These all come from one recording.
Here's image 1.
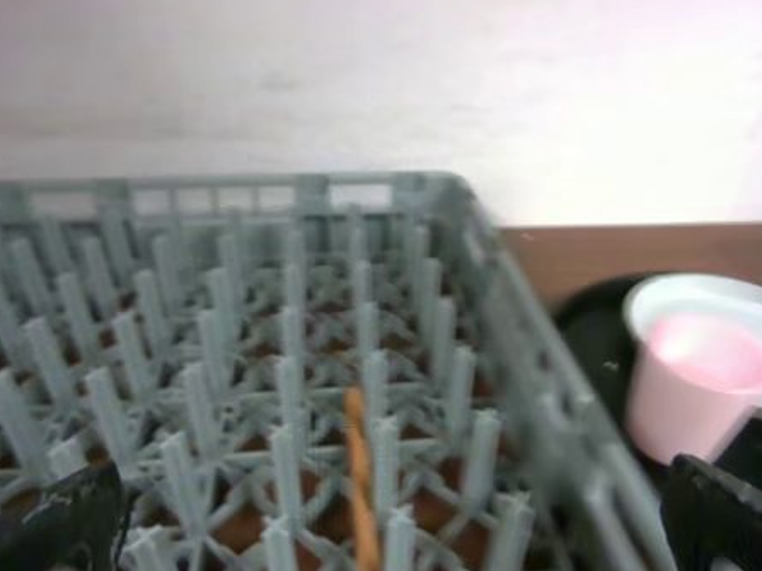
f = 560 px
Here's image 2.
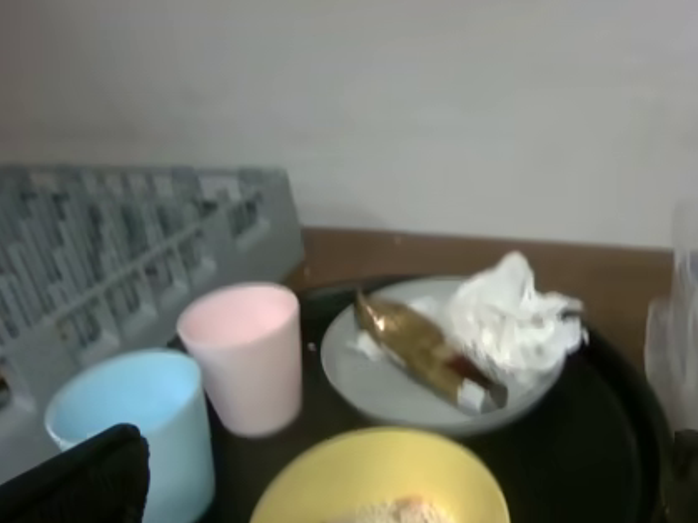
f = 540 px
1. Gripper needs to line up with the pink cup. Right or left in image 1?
right
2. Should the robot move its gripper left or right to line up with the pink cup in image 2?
left
